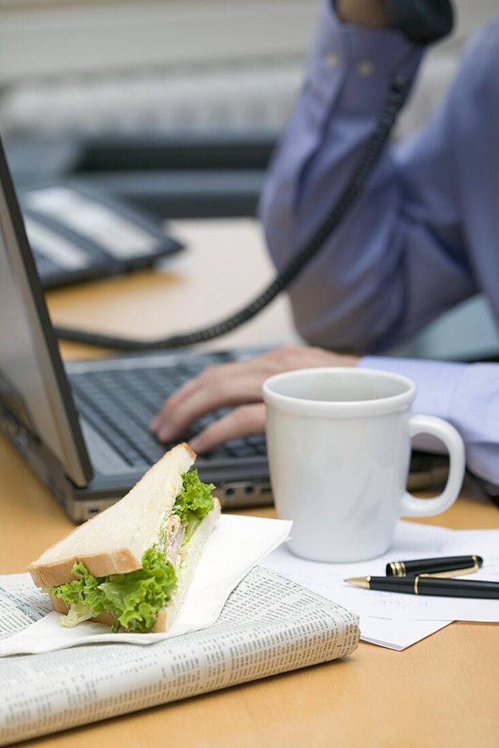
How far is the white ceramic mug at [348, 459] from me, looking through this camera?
87.3 cm.

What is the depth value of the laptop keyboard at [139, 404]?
109.9 cm.

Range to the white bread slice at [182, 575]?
80.9 cm.

